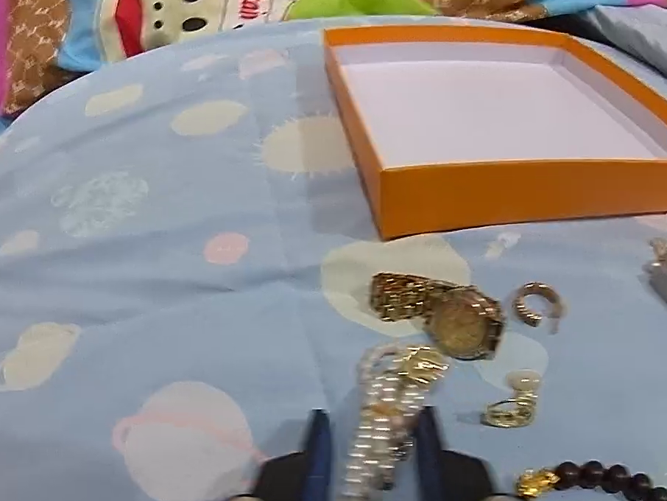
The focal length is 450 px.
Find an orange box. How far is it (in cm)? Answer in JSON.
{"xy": [475, 126], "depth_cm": 24.5}
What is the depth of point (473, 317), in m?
0.142
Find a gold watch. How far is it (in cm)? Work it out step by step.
Position in the image: (463, 319)
Endpoints: (370, 304), (501, 330)
Size in pixels = √((501 - 370)² + (330 - 304)²) = 134 px
True size ≈ 4.5 cm
Depth = focal length · true size / size in pixels = 450 · 4.5 / 134 = 15.1 cm
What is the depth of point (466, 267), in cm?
17.0
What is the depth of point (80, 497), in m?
0.110
